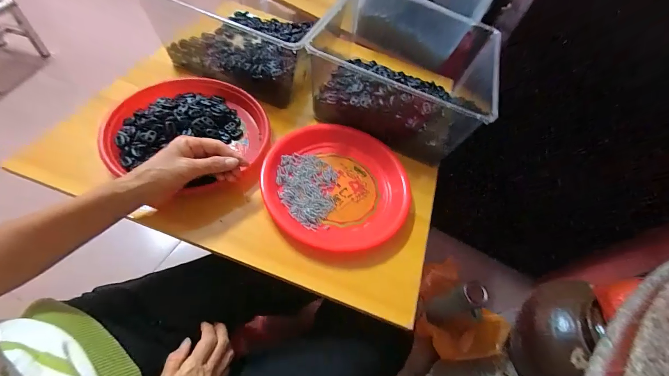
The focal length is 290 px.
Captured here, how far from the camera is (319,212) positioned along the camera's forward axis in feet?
1.425

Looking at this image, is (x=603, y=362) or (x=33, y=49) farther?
(x=33, y=49)

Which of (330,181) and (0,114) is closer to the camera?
(330,181)

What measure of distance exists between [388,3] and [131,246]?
707mm

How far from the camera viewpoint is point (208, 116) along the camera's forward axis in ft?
1.563

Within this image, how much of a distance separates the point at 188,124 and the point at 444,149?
0.526 metres

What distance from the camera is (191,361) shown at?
1.205ft

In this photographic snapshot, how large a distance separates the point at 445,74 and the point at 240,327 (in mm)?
731

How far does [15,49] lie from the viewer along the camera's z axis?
3.903 ft

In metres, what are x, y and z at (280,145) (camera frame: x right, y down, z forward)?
(-0.088, -0.069, 0.473)

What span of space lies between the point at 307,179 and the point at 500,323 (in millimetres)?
666

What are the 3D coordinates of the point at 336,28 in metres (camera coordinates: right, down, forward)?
(0.004, -0.381, 0.694)

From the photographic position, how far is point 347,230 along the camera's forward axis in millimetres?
432

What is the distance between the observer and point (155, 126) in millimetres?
437

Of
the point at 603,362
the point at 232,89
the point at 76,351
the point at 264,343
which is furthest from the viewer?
the point at 232,89

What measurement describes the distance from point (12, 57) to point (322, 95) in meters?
1.517

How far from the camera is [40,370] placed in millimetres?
273

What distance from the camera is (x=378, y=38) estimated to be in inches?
29.06

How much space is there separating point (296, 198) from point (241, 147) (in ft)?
0.432

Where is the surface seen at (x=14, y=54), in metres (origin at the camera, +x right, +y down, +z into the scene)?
(-1.307, -0.546, 1.189)

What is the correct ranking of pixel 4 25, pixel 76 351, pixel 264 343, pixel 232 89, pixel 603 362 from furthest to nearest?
1. pixel 4 25
2. pixel 232 89
3. pixel 264 343
4. pixel 603 362
5. pixel 76 351

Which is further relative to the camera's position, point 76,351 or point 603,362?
point 603,362

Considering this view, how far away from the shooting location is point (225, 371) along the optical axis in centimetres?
39.0
